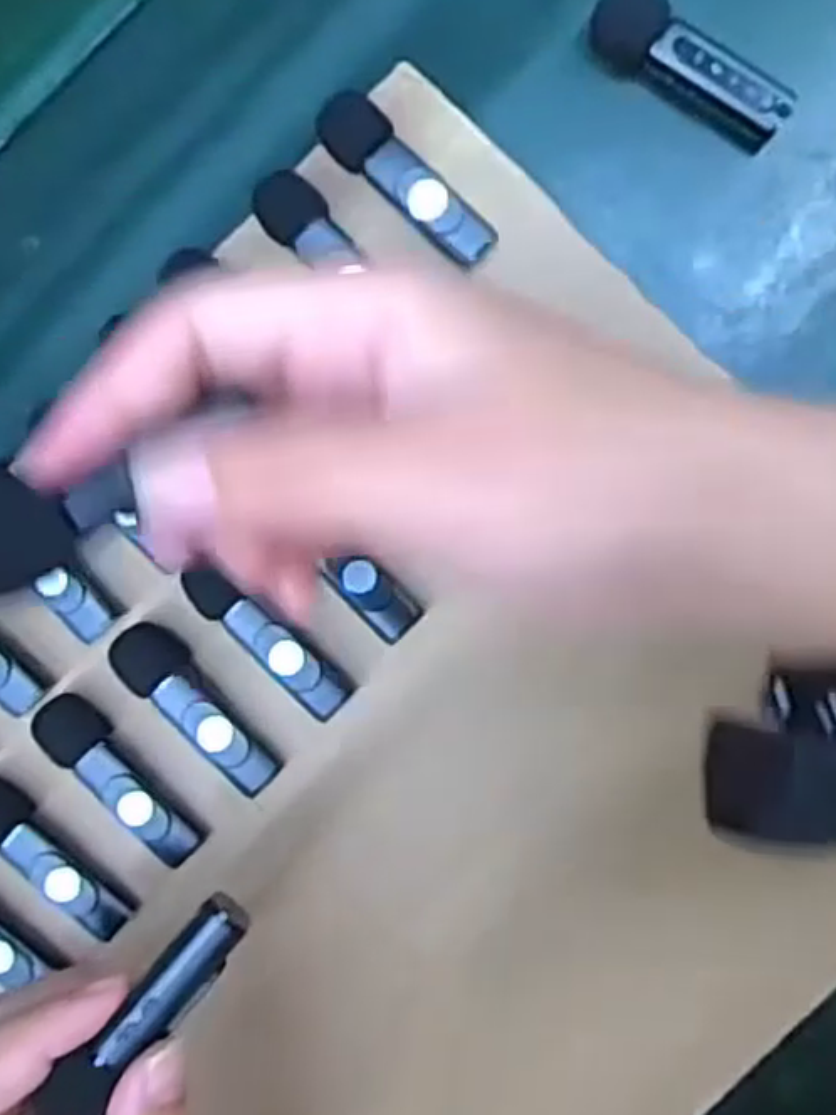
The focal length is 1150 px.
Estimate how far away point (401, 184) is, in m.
0.344
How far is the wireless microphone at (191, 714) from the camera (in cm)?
35.4
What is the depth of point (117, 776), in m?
0.350
